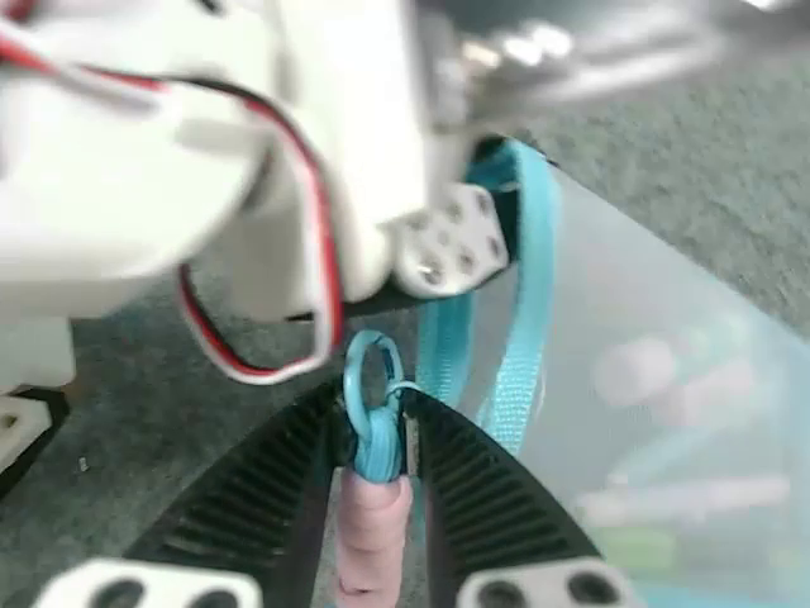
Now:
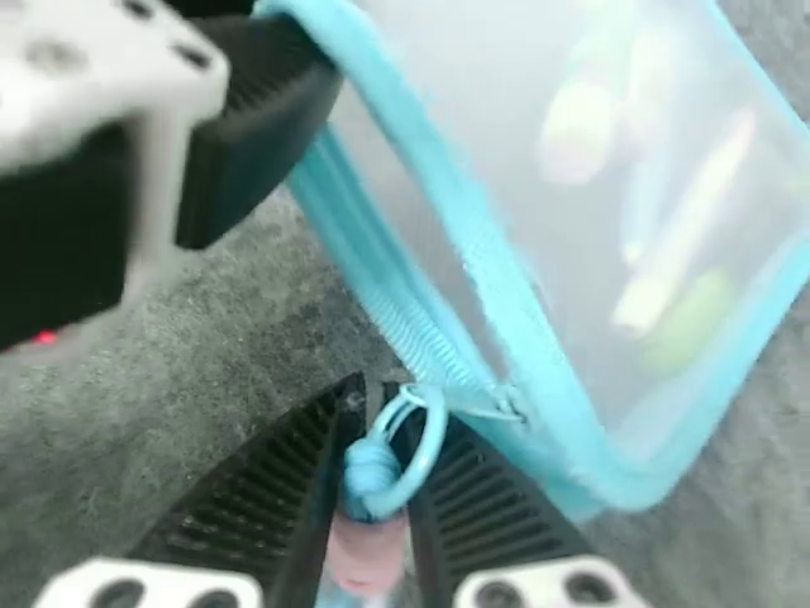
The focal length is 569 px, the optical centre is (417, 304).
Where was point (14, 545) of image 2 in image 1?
[149, 395]
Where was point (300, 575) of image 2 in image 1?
on the gripper
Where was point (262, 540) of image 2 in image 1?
on the gripper
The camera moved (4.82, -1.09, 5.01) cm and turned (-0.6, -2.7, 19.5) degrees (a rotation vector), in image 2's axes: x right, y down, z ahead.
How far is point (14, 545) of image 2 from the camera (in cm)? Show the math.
In image 1: (149, 395)
Lens distortion: small
With the camera's turn undone = (149, 395) rotated by (0.6, 2.7, -19.5) degrees = (225, 465)
Parallax in x = 225 − 14 = 211 px
Pixels from centre = 225 − 417 = -192 px
Depth = (focal length × move right − pixels from centre × move ahead) / parallax = (569 × 4.82 − (-192) × 5.01) / 211 = (2742.58 − (-961.92)) / 211 = 3704.5 / 211 = 17.6 cm
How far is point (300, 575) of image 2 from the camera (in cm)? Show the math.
In image 1: it moves with the camera, so can't triangulate
Depth by eye ≈ 8.4 cm
